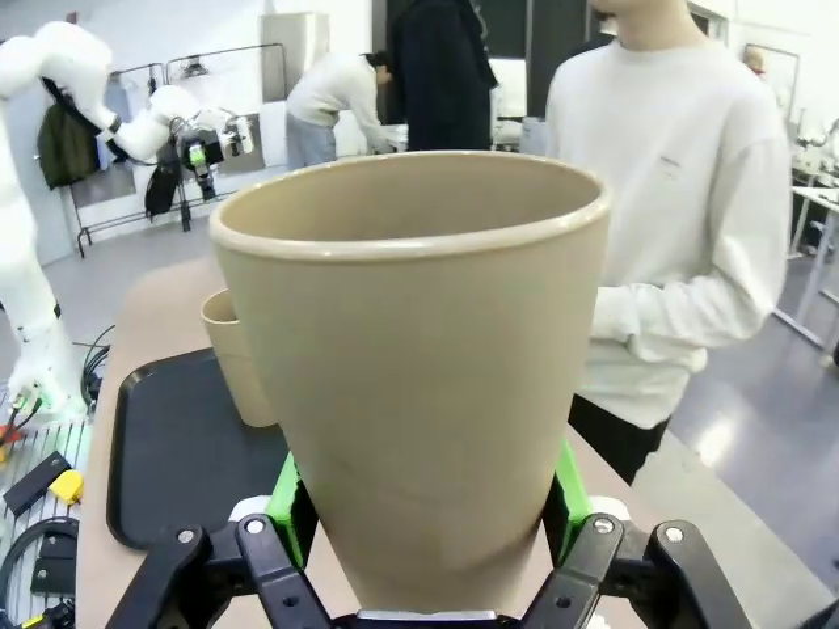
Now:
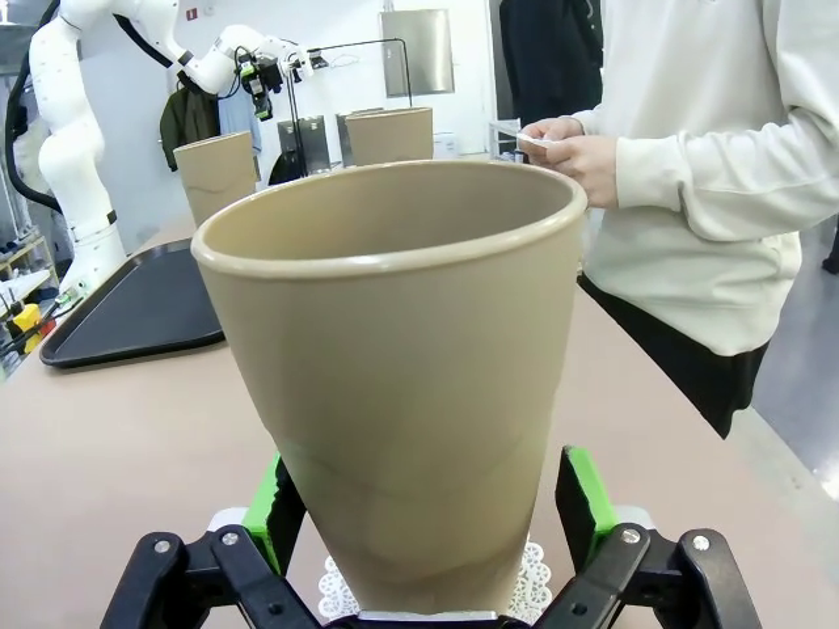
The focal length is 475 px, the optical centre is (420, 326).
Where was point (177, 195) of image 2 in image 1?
[56, 219]
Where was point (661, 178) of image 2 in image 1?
[616, 327]
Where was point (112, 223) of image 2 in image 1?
[58, 317]
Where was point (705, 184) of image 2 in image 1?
[647, 327]
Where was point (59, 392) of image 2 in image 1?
hidden
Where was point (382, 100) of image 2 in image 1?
[258, 106]
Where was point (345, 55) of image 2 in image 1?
[224, 61]
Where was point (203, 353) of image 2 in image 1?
hidden
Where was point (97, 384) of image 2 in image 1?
hidden
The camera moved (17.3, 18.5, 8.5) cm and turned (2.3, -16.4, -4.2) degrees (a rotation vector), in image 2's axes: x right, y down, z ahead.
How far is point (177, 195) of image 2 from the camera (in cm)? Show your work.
Same point in image 1: (56, 219)
Lens distortion: too large to triangulate
Depth by eye ≈ 381.6 cm
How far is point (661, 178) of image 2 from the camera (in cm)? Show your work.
Same point in image 1: (616, 327)
Lens distortion: too large to triangulate
Depth by eye ≈ 40.1 cm
